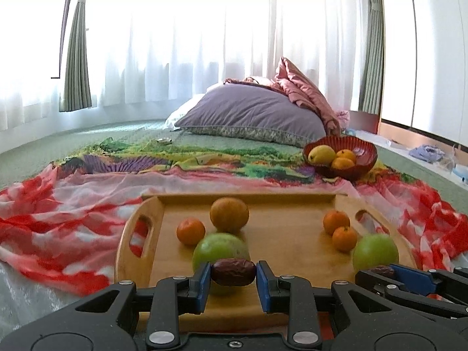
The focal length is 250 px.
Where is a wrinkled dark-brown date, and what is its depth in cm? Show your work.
Location: (228, 272)
Edges: (232, 286), (233, 258)
Span in the image = √((233 - 232)² + (286 - 258)²) = 28 px
Physical span ≈ 1.7 cm
Distance = focal length · physical span / span in the image = 250 · 1.7 / 28 = 15.2 cm
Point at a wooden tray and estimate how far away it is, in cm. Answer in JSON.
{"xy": [284, 233], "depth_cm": 34.0}
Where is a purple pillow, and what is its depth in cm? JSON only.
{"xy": [257, 113], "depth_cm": 97.4}
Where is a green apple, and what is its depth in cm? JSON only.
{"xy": [376, 249], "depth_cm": 22.8}
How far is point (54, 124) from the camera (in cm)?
128.3
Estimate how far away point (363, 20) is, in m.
1.31
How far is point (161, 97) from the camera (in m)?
1.53
